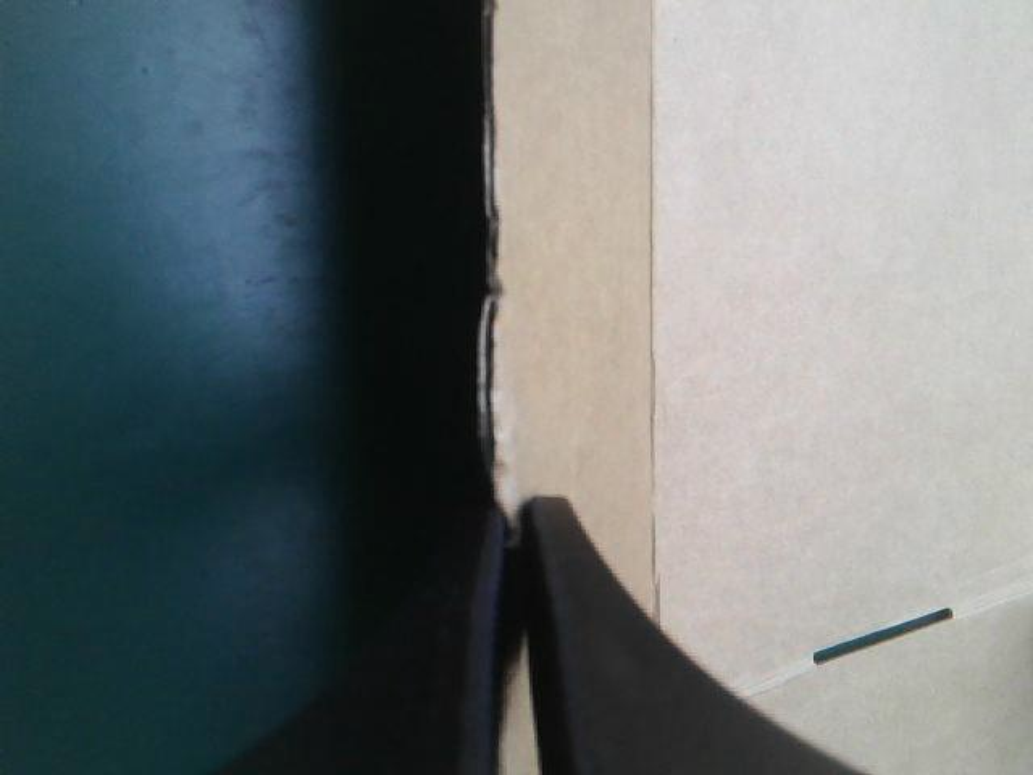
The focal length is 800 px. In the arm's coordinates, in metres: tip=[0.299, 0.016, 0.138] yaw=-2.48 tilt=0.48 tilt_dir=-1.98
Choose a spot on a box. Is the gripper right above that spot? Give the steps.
Box: at (807, 323)
Where the gripper would land: (391, 452)
Gap right in the image: about 0.124 m
Gap up in the image: about 0.020 m
Image right, in the arm's axes = (cos(yaw), sin(yaw)) = (cos(-2.48), sin(-2.48)) = (-0.789, -0.614)
Image up, in the arm's axes = (-sin(yaw), cos(yaw)) = (0.614, -0.789)
Move = gap right * image right + gap up * image up = 0.124 * (-0.789, -0.614) + 0.020 * (0.614, -0.789) = (-0.086, -0.092) m
Goal = tip + move = (0.299, 0.016) + (-0.086, -0.092) = (0.213, -0.076) m
Distance to move = sqrt((-0.086)^2 + (-0.092)^2) = 0.126 m
Lined up (within 0.02 m)? 0.126 >= 0.02, so no
